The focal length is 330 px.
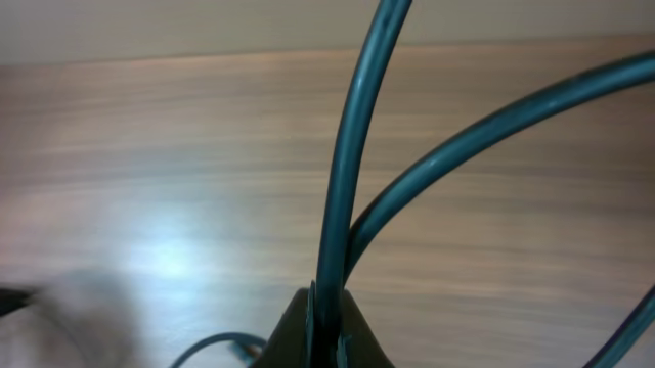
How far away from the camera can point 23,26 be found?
56.8 centimetres

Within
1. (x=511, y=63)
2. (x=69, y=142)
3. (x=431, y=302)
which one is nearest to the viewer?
(x=431, y=302)

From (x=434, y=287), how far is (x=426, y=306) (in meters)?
0.022

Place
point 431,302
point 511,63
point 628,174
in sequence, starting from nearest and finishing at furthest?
point 431,302 < point 628,174 < point 511,63

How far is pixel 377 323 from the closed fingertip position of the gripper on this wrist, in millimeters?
292

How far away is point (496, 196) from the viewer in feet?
1.320

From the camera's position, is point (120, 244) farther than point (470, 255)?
Yes

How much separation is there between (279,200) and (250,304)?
0.434ft

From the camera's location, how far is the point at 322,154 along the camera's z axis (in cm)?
46.3

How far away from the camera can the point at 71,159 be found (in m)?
0.522

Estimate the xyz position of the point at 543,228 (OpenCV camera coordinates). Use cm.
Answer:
(25.2, 5.2, 37.8)

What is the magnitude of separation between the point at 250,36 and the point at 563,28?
48.4cm

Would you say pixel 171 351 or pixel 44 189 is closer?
pixel 171 351

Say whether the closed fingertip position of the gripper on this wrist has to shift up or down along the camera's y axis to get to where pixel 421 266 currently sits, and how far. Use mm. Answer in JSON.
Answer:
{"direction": "down", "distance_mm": 60}

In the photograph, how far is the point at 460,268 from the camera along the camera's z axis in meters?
0.370

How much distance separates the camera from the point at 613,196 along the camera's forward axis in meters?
0.384

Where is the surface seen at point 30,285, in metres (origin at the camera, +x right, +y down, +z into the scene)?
(-0.386, 0.135, 0.431)

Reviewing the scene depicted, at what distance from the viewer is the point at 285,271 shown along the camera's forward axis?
395 mm

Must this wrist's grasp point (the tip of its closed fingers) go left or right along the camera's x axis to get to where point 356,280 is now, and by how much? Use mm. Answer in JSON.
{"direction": "right", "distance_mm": 37}

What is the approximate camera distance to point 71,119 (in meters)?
0.566

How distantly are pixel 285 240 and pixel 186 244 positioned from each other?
0.130m

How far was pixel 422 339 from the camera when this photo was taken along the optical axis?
343 millimetres

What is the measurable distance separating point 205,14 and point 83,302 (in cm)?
44.4

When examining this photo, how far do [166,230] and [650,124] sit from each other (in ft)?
2.105

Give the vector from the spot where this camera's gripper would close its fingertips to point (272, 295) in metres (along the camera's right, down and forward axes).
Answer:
(-0.059, 0.096, 0.289)

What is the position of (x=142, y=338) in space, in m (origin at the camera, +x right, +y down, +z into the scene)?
(-0.210, 0.181, 0.381)

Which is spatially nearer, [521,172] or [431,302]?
[431,302]
